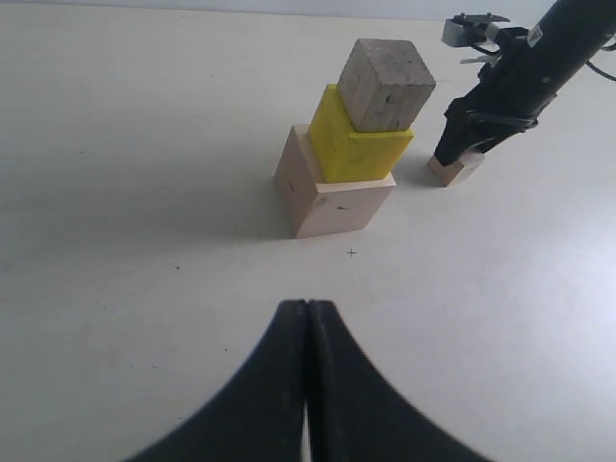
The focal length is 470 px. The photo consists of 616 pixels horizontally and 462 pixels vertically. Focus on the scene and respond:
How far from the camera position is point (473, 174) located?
1.923 feet

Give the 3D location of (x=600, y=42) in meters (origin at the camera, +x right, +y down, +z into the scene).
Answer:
(0.231, -0.131, 0.376)

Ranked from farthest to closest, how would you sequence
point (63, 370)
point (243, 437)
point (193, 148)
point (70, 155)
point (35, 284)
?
point (193, 148) > point (70, 155) > point (35, 284) > point (63, 370) > point (243, 437)

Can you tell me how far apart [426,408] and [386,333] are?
2.70 inches

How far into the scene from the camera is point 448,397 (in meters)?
0.413

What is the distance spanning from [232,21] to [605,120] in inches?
22.83

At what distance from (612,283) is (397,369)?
30.4 cm

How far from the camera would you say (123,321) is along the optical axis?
1.237ft

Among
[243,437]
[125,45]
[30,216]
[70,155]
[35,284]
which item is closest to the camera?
[243,437]

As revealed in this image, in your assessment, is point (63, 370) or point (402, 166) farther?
point (402, 166)

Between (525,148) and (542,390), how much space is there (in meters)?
0.330

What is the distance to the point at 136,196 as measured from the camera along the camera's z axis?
0.444m

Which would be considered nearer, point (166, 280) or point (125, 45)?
point (166, 280)

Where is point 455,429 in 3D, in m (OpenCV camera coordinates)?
(0.125, 0.184, 0.399)

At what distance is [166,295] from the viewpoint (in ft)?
1.308

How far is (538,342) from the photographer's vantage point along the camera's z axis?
0.471 meters

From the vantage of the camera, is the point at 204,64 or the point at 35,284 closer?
the point at 35,284

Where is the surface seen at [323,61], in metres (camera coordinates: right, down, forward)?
(0.024, -0.199, 0.637)

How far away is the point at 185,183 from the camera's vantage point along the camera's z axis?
1.531 feet

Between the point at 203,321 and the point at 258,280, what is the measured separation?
6.1cm

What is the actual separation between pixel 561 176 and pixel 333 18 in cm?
38.5

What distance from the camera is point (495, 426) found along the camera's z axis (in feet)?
1.345

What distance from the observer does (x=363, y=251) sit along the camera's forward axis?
0.477 meters
